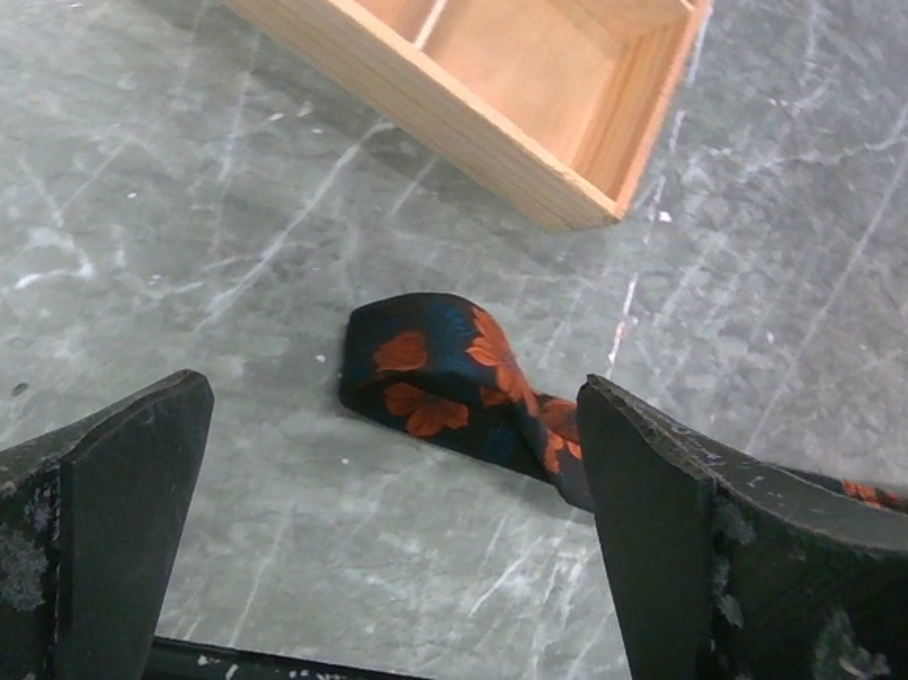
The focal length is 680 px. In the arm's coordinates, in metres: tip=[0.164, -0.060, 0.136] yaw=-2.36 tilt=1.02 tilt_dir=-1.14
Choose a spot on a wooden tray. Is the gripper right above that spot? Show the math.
Wooden tray: pixel (504, 33)
Spot straight below the gripper: (239, 362)
Gap right in the picture: about 0.118 m
Gap up in the picture: about 0.152 m
Picture right, in the arm's axes = (cos(yaw), sin(yaw)) = (cos(-2.36), sin(-2.36)) = (-0.710, -0.704)
Picture up, in the arm's axes = (-sin(yaw), cos(yaw)) = (0.704, -0.710)
Move = gap right * picture right + gap up * picture up = 0.118 * (-0.710, -0.704) + 0.152 * (0.704, -0.710) = (0.023, -0.191) m
Goal = tip + move = (0.164, -0.060) + (0.023, -0.191) = (0.187, -0.251) m
Distance to move = sqrt(0.023^2 + (-0.191)^2) = 0.192 m
Lined up (within 0.02 m)? 0.192 >= 0.02, so no
